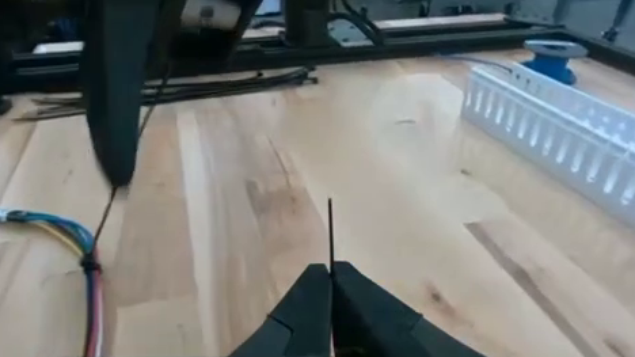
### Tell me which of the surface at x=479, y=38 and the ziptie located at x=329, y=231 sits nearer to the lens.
the ziptie located at x=329, y=231

